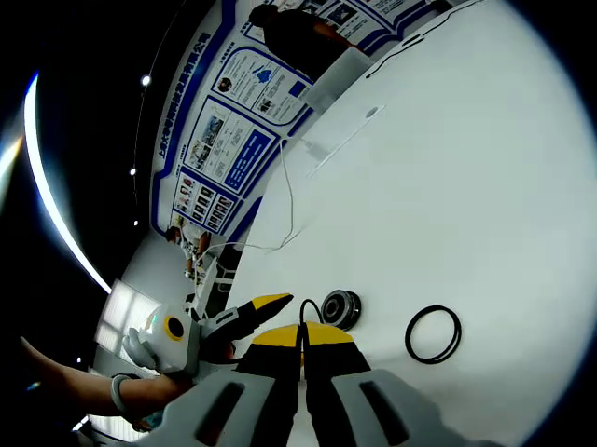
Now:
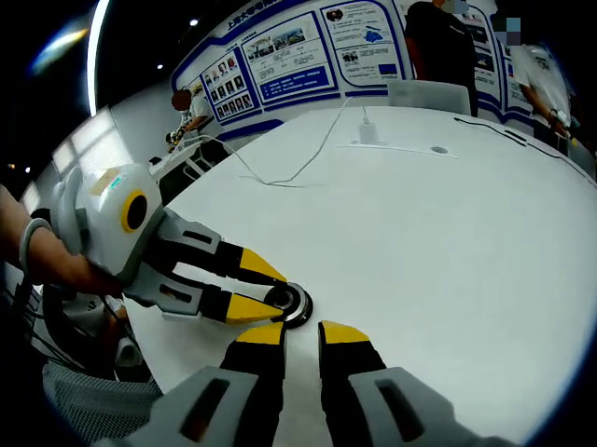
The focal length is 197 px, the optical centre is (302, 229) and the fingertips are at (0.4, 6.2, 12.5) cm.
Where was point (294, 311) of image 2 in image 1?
[342, 314]
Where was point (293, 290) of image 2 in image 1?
[336, 296]
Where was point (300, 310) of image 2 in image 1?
[347, 309]
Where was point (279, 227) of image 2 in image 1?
[304, 267]
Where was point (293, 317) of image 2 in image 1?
[342, 319]
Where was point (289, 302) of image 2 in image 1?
[336, 307]
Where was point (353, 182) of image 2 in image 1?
[331, 194]
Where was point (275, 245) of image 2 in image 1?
[309, 280]
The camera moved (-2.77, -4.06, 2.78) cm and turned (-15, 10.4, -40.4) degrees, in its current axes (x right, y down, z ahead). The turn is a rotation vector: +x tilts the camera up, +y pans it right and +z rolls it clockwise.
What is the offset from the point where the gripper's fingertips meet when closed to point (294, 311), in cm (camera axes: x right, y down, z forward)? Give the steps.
Same point in image 1: (342, 314)
Lens distortion: small
Corrected for the turn = (342, 314) rotated by (15, -10.4, 40.4) degrees = (264, 255)
Parallax in y = 255 - 311 = -56 px
Pixels from centre = 255 - 229 = 26 px
Depth = (focal length * move down - pixels from centre * move ahead) / parallax = (197 * (-4.06) - 26 * 2.78) / (-56) = (-799.82 - 72.28) / (-56) = -872.1 / (-56) = 15.6 cm
Right of the camera ~ -0.6 cm
Down from the camera ~ 6.9 cm
From the fingertips = (right, down, depth) - fingertips = (-0.6, 6.9, 15.6) - (0.4, 6.2, 12.5) = (-1.0, 0.7, 3.1) cm
Would the fingertips close on that exact spot? no
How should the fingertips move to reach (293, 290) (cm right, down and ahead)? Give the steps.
Same point in image 1: (336, 296)
Lens distortion: small
Corrected for the turn = (336, 296) rotated by (15, -10.4, 40.4) degrees = (270, 240)
Parallax in y = 240 - 290 = -50 px
Pixels from centre = 240 - 229 = 11 px
Depth = (focal length * move down - pixels from centre * move ahead) / parallax = (197 * (-4.06) - 11 * 2.78) / (-50) = (-799.82 - 30.58) / (-50) = -830.4 / (-50) = 16.6 cm
Right of the camera = (x - centre x) * depth / focal length = (293 - 302) * 16.6 / 197 = -0.8 cm
Down from the camera = (y - centre y) * depth / focal length = (290 - 229) * 16.6 / 197 = 5.1 cm
From the fingertips = (right, down, depth) - fingertips = (-0.8, 5.1, 16.6) - (0.4, 6.2, 12.5) = (-1.2, -1.1, 4.1) cm
Would the fingertips close on that exact spot? no
